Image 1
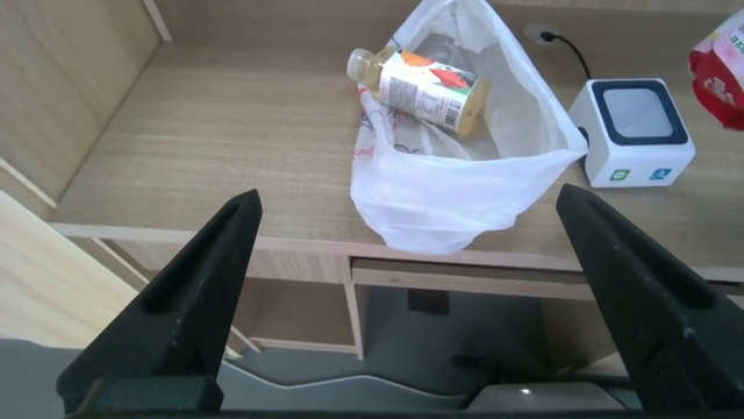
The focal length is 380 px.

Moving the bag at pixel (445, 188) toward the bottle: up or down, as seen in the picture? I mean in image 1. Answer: up
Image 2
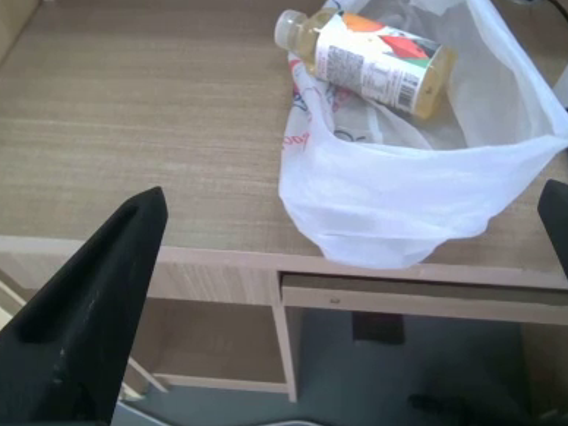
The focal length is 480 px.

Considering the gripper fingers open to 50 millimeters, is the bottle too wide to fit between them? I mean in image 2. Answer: Yes
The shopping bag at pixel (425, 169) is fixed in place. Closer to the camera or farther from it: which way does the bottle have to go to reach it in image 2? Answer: closer
